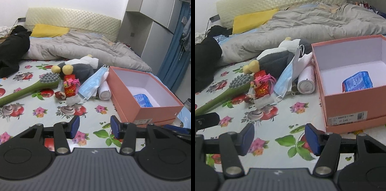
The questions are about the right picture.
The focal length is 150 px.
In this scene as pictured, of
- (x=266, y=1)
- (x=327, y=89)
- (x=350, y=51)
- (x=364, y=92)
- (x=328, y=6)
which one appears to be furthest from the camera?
(x=266, y=1)

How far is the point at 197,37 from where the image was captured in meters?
1.692

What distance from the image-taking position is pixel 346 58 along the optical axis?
58.4cm

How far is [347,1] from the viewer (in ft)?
5.714

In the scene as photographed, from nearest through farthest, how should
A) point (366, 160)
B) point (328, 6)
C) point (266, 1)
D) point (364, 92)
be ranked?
point (366, 160), point (364, 92), point (328, 6), point (266, 1)

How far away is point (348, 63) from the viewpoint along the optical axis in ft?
1.955

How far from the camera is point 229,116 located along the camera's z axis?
1.644 ft

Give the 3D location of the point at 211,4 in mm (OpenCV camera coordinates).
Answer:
(-1158, -1357, 1773)

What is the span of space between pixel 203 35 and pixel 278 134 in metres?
2.015

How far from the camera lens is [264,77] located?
1.787ft

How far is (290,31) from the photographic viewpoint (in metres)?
0.833

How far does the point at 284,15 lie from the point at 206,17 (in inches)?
59.24

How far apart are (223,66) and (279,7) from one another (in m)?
1.382

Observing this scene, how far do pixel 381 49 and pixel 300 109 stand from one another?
0.434 m

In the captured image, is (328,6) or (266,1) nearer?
(328,6)

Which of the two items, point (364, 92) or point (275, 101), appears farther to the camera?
point (275, 101)

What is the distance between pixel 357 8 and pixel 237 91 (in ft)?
4.075

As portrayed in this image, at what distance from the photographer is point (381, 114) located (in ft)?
1.022

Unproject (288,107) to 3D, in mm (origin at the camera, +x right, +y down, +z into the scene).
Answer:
(-6, 39, 478)

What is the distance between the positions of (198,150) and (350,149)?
0.088 meters

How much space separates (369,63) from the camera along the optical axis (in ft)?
1.895

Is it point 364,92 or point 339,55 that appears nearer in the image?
point 364,92

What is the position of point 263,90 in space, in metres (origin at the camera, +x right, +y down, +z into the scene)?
(-0.095, -0.018, 0.544)
